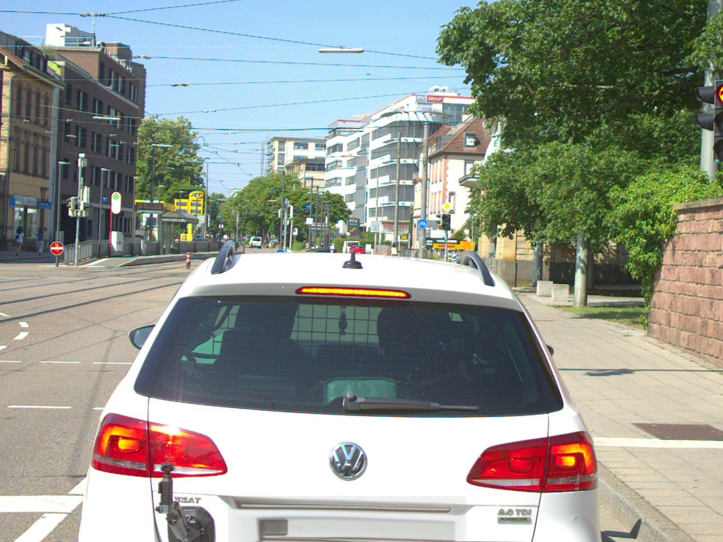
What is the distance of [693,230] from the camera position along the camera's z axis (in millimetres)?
21865

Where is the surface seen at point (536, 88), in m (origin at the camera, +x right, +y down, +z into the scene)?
(3.25, -3.37, 28.70)

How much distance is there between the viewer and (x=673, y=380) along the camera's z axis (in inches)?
690

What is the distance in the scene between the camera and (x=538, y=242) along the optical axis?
196 feet

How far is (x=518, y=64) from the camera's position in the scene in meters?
29.2

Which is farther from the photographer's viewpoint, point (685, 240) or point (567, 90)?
point (567, 90)

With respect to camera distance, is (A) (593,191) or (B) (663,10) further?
(A) (593,191)

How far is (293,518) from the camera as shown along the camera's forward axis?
15.0 ft

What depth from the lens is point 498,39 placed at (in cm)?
2854

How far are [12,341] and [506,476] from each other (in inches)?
695

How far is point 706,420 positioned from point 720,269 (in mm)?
7132

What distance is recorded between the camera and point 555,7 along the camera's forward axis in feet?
86.2

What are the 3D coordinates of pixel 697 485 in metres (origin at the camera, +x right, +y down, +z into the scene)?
(2.03, 1.29, 9.35)

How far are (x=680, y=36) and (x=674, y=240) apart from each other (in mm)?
5423

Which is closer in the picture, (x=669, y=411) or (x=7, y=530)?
(x=7, y=530)

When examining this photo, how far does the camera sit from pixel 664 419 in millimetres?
13355

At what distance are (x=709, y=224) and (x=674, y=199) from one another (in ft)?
4.96

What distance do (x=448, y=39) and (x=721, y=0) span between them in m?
4.96

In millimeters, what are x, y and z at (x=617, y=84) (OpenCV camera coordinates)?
(5032, -3640, 30346)

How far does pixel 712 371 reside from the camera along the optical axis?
18.6 metres

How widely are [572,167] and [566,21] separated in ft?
49.6

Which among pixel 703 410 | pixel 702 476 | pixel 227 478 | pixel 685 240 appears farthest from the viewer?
pixel 685 240

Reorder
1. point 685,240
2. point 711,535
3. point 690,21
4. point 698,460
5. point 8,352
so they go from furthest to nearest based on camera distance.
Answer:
point 690,21 > point 685,240 > point 8,352 > point 698,460 > point 711,535
